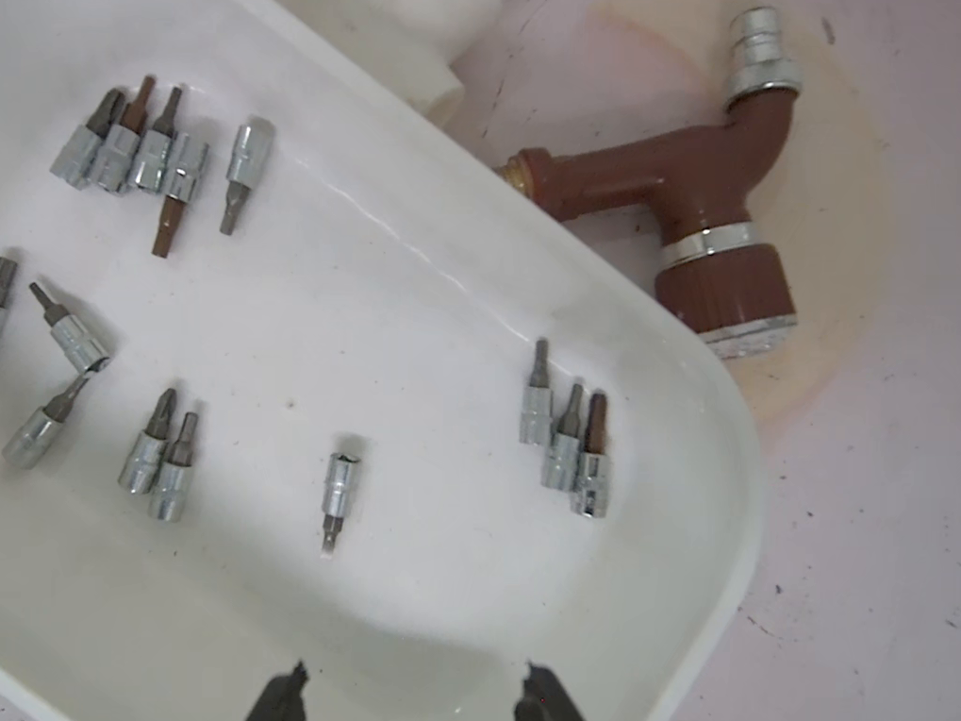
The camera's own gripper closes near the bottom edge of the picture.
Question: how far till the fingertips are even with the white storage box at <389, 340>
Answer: 133mm

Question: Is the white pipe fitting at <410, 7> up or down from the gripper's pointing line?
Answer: up

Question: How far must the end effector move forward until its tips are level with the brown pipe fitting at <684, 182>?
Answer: 139mm

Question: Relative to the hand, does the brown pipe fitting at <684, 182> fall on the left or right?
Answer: right

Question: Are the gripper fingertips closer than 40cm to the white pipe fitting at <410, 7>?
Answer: yes

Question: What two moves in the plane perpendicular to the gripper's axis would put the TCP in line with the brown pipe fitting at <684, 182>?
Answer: right by 87mm and up by 41mm

